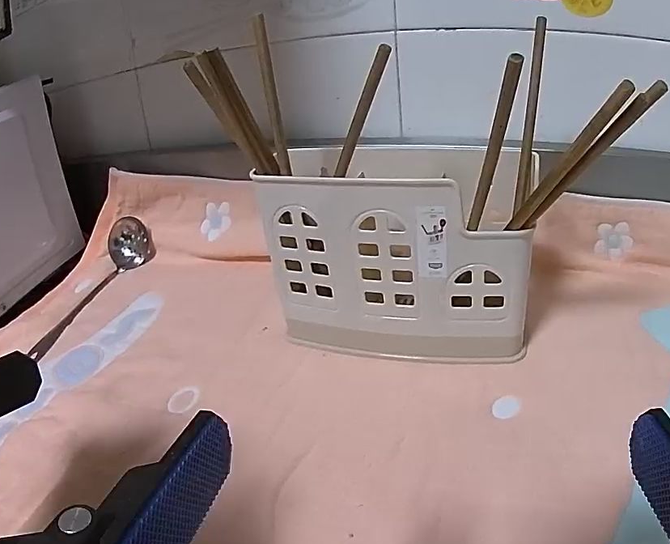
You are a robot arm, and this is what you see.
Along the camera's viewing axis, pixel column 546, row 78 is 39.7 centimetres out.
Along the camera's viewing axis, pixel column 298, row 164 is 38.3 centimetres out.
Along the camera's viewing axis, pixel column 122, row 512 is 7.7 centimetres out.
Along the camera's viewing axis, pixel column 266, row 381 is 36.9 centimetres out.
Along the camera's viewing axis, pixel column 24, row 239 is 52.7 centimetres out.
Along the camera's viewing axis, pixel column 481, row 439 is 29.1 centimetres out.
